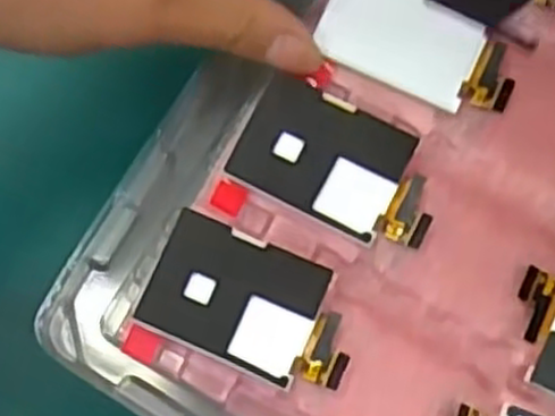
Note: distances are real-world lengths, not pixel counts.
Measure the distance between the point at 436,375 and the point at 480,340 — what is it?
0.016m

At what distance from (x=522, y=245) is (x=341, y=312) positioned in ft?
0.181

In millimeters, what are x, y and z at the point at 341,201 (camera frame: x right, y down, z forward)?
(18, -2, 249)

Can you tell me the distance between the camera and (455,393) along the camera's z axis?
0.808 feet

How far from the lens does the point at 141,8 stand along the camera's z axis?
0.225m

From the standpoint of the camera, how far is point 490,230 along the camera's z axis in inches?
10.07

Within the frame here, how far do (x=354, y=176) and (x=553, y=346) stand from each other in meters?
0.071

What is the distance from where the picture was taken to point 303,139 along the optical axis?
0.825ft

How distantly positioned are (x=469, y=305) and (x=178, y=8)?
0.114 meters

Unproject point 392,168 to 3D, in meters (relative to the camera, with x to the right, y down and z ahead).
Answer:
(0.032, -0.011, 0.252)

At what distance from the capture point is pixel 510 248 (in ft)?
0.836

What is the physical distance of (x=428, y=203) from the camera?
25.4 centimetres

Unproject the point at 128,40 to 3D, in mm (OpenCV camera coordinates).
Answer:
(-39, -44, 230)

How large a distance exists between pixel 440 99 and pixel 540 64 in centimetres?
3.3

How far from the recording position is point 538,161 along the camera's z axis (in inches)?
10.31

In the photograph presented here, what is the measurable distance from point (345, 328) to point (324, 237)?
27 millimetres

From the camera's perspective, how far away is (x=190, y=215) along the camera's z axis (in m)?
0.244

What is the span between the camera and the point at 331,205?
249 millimetres
